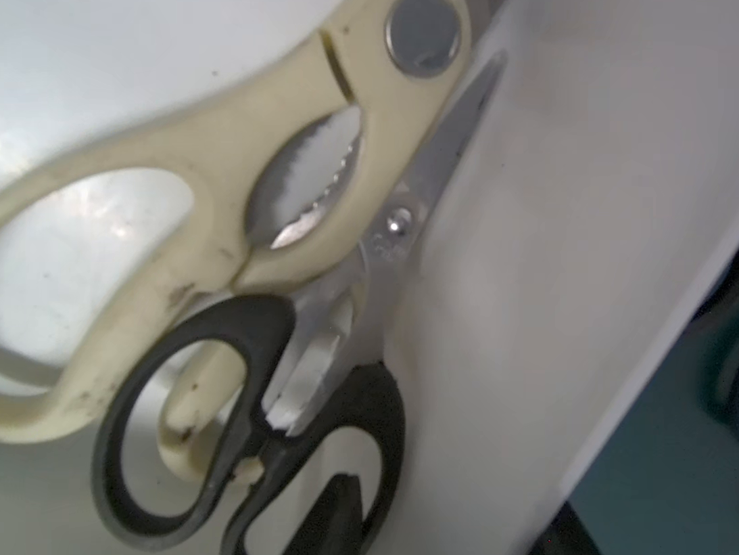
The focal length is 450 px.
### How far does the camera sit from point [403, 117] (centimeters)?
8.9 cm, roughly.

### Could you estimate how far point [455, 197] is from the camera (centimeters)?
About 10.2 cm.

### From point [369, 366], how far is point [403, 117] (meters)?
It's about 0.051 m.

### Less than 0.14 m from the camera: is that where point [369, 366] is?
Yes

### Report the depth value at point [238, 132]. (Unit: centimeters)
Looks like 8.6 cm.

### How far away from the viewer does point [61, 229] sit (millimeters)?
Its depth is about 94 mm.

